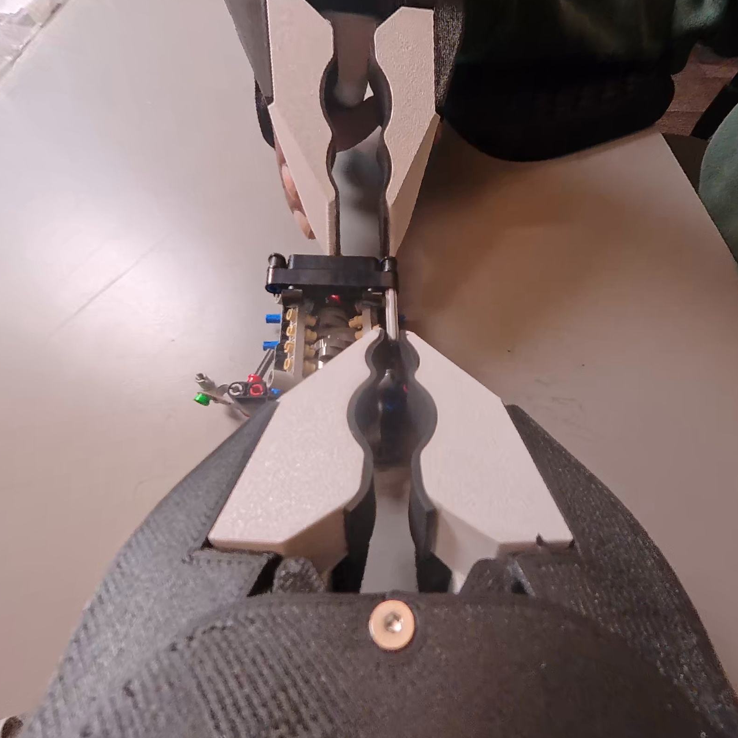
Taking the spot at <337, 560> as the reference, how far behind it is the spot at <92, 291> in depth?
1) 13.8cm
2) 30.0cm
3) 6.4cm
1)
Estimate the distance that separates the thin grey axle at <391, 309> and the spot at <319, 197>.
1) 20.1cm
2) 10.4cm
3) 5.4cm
3)
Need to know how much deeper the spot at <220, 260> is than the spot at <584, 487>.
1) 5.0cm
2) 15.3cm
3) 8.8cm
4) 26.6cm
2)
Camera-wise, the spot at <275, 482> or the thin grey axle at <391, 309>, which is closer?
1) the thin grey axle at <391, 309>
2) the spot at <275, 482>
2)
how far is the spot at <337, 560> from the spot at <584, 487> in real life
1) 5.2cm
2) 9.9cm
1)
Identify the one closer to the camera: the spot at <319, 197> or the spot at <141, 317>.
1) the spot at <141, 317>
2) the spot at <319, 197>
2)
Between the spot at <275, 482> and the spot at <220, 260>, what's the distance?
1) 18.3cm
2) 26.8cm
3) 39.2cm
1)
